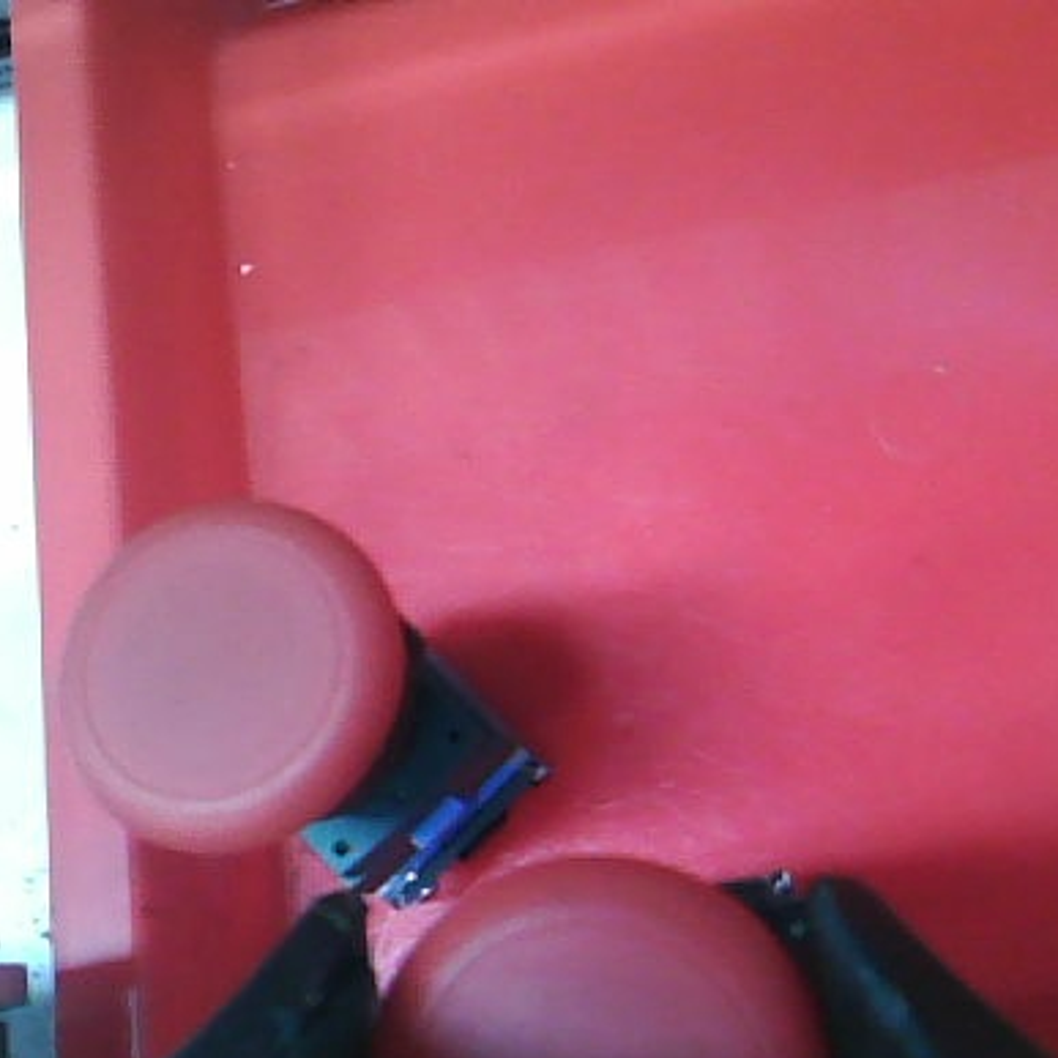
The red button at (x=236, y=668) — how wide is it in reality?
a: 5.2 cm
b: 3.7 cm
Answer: b
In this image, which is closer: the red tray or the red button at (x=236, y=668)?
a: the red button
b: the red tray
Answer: a
